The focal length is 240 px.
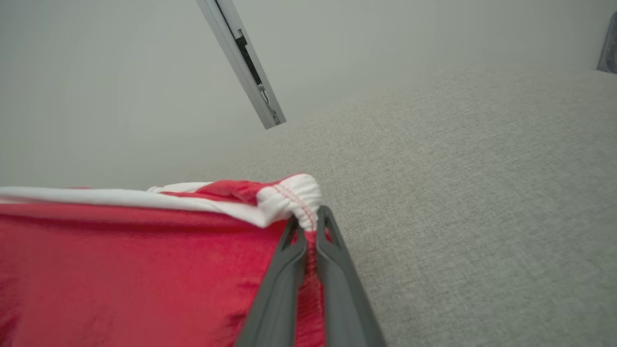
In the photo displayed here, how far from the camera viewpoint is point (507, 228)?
129 millimetres

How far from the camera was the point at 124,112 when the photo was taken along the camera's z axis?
1.974 feet

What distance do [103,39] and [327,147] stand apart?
60.0 cm

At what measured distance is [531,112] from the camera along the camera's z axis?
0.639 ft

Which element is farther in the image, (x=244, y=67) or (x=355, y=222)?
(x=244, y=67)

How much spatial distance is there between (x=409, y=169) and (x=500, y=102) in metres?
0.124

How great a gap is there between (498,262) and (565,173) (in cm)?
7.9

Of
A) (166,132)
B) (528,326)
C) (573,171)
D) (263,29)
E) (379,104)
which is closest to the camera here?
(528,326)

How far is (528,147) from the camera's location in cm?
16.7

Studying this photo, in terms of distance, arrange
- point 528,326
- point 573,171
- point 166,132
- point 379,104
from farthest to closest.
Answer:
1. point 166,132
2. point 379,104
3. point 573,171
4. point 528,326

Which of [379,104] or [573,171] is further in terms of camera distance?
[379,104]

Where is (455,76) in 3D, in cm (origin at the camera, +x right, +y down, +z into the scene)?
(18.8, -12.2, 29.8)

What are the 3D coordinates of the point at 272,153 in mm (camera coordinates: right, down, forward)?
(-44, -24, 298)

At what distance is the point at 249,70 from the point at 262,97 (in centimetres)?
7.3

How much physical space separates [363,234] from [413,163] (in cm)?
7.8

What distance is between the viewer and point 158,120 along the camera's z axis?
624 mm

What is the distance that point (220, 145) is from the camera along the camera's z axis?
2.222 feet

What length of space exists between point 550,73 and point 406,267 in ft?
0.874

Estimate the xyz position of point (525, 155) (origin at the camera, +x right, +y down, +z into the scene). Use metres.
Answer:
(0.152, -0.011, 0.161)

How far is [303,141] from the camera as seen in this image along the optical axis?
0.946ft

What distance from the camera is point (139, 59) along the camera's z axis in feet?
1.767

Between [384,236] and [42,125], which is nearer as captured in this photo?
[384,236]

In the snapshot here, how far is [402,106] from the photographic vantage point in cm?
27.7
